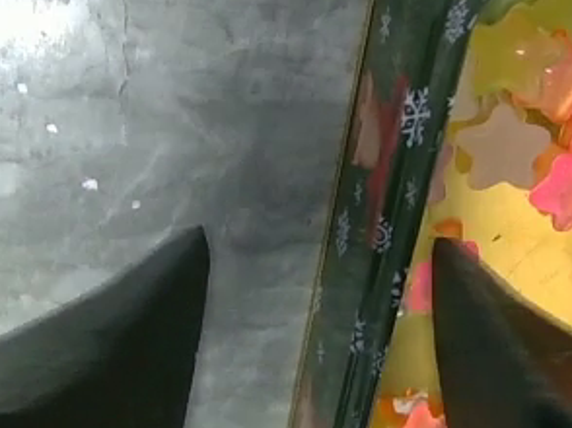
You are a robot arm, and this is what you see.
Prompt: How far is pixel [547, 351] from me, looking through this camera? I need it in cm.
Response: Roughly 8.7 cm

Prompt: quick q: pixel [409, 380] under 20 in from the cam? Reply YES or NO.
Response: YES

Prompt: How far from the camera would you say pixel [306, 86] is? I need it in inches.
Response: Roughly 6.7 in

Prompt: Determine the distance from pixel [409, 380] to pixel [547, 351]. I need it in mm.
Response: Roughly 124 mm

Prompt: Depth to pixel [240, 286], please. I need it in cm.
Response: Roughly 19.5 cm

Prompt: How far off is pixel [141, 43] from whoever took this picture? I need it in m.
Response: Roughly 0.163 m

